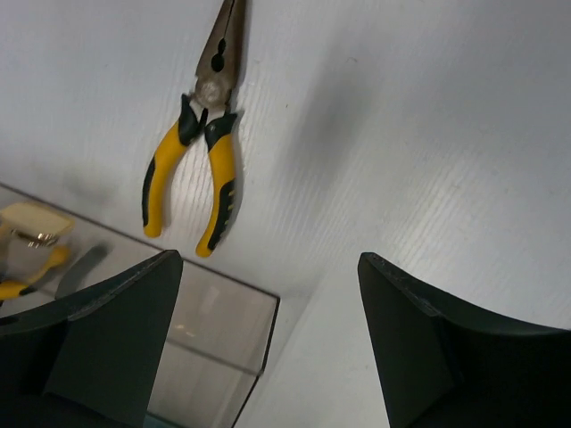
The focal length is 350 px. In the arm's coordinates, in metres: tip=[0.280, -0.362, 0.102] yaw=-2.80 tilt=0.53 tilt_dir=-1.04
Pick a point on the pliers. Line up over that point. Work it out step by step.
Pliers: pixel (207, 104)
Where the gripper would land: (288, 202)
Offset right in the image ≈ -0.043 m
Offset up in the image ≈ 0.060 m
Image right, in the arm's axes = (cos(yaw), sin(yaw)) = (cos(-2.80), sin(-2.80)) = (-0.942, -0.335)
Image up, in the arm's axes = (-sin(yaw), cos(yaw)) = (0.335, -0.942)
Move = offset right × image right + offset up × image up = -0.043 × (-0.942, -0.335) + 0.060 × (0.335, -0.942) = (0.061, -0.042) m
Target = tip + move = (0.280, -0.362) + (0.061, -0.042) = (0.341, -0.404) m
Length of the move = √(0.061² + (-0.042)²) = 0.074 m
Lined up before the move (within 0.02 m)? 0.074 ≥ 0.02, so no
